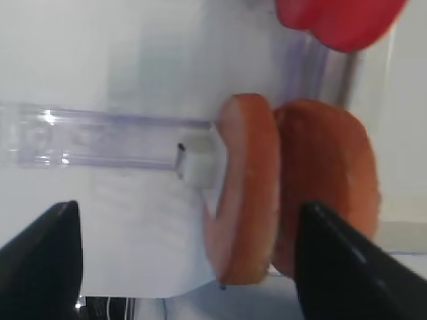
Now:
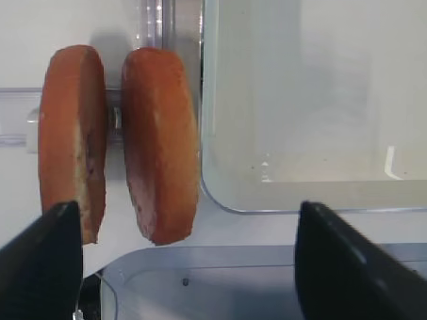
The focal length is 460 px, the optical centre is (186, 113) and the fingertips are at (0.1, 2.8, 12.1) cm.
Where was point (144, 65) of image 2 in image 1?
[325, 122]
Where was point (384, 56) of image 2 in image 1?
out of view
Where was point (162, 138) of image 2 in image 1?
[353, 198]
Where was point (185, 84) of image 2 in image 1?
[370, 147]
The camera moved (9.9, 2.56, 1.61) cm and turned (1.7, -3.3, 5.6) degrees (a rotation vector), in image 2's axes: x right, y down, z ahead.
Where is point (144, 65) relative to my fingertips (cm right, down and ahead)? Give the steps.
Same point in image 1: (325, 122)
Lens distortion: small
With the camera's turn undone = (325, 122) rotated by (-1.7, 3.3, -5.6) degrees = (355, 121)
Shift in x = 355 - 144 = 211 px
Pixels from centre = 355 - 186 = 169 px
Depth = (focal length * move right - pixels from centre * move ahead) / shift = (460 * 9.9 - 169 * 1.61) / 211 = (4554 - 272.09) / 211 = 4281.91 / 211 = 20.3 cm
Right of the camera = (x - centre x) * depth / focal length = (144 - 186) * 20.3 / 460 = -1.9 cm
Down from the camera = (y - centre y) * depth / focal length = (65 - 113) * 20.3 / 460 = -2.1 cm
From the fingertips = (right, down, depth) - fingertips = (-1.9, -2.1, 20.3) - (0.1, 2.8, 12.1) = (-2.0, -4.9, 8.2) cm
Between the fingers? no
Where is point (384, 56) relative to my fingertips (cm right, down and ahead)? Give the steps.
Same point in image 1: out of view, so can't triangulate
Depth: about 27.8 cm
Right of the camera: about 11.8 cm
Down from the camera: about -3.4 cm
From the fingertips = (right, down, depth) - fingertips = (11.8, -3.4, 27.8) - (0.1, 2.8, 12.1) = (11.7, -6.2, 15.7) cm
Between the fingers? no
